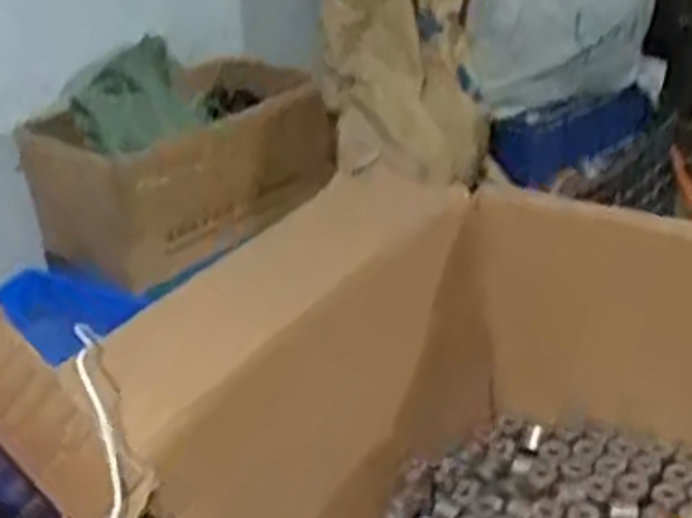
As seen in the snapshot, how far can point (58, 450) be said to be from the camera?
0.655m

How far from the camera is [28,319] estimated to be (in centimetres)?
143.4

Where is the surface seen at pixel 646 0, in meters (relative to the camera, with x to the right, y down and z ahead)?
(0.592, -0.509, 2.181)

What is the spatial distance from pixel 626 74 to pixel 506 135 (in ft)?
0.842

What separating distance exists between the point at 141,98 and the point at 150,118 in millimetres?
28

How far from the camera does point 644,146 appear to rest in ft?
7.373

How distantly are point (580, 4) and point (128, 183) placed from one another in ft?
3.087

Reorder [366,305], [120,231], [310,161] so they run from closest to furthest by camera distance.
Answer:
[366,305] → [120,231] → [310,161]

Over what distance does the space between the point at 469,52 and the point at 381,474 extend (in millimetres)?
1017

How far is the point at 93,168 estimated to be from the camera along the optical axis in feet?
4.414

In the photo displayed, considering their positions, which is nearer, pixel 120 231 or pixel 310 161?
pixel 120 231

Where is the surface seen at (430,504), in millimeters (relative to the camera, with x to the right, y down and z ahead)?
(74, 214, 976)

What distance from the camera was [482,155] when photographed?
5.950 feet

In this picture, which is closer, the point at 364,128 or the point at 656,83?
the point at 364,128

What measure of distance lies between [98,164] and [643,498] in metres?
0.739

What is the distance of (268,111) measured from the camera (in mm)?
1452

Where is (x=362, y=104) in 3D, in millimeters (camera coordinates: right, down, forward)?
(26, -245, 1766)

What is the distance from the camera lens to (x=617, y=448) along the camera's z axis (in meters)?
0.990

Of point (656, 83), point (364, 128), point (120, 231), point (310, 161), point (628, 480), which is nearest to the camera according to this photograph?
point (628, 480)

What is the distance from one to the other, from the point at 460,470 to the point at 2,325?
511 millimetres

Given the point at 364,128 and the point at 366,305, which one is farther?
the point at 364,128

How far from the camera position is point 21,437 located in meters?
0.658

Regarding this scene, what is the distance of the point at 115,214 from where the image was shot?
1.365 meters
